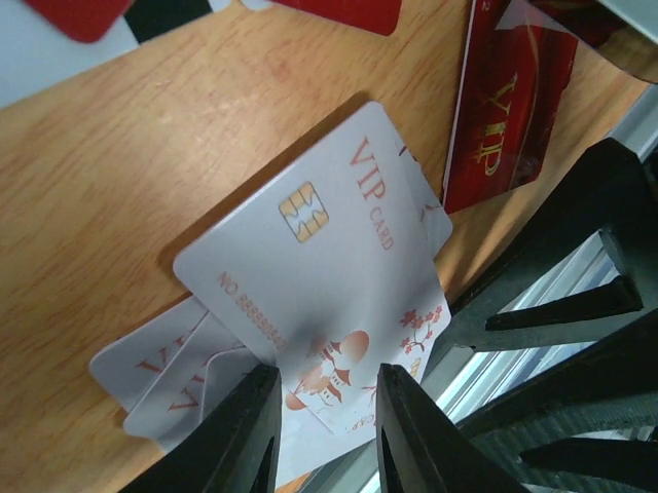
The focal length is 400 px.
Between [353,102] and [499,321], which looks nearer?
[353,102]

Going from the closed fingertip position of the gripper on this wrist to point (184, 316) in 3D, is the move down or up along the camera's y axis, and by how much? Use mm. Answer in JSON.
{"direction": "up", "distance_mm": 20}

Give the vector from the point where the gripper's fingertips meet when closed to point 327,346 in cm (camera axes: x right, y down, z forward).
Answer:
(0.0, -0.7, 1.1)

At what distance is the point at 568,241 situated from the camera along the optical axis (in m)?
0.121

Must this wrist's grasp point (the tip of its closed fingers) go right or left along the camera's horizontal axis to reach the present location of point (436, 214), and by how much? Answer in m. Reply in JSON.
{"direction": "right", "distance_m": 0.031}

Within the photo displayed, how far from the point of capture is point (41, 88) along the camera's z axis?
2.08 inches

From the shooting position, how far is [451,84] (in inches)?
3.97

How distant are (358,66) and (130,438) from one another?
0.296ft

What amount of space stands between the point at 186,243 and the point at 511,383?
0.197 meters

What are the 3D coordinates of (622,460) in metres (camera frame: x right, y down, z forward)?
(0.068, 0.050, 0.092)

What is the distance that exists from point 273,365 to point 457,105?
8.0cm

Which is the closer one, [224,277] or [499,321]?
[224,277]

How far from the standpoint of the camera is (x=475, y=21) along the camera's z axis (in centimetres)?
9.6

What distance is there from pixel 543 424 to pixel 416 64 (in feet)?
0.278

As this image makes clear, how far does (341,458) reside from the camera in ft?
0.535

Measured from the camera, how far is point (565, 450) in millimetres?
97

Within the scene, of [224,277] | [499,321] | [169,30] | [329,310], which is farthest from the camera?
[499,321]

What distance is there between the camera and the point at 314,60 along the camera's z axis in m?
0.075

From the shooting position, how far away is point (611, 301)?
0.135 metres

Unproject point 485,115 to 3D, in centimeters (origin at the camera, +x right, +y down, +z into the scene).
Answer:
(4.5, -3.6, 11.2)

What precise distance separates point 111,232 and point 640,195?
132mm

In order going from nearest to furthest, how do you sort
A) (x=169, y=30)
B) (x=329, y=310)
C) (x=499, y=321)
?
(x=169, y=30), (x=329, y=310), (x=499, y=321)

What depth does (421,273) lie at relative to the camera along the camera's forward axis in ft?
0.399

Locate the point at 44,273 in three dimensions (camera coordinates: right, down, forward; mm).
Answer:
(-44, 5, 62)

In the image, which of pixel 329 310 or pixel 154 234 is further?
pixel 329 310

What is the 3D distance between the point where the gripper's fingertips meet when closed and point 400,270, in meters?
0.038
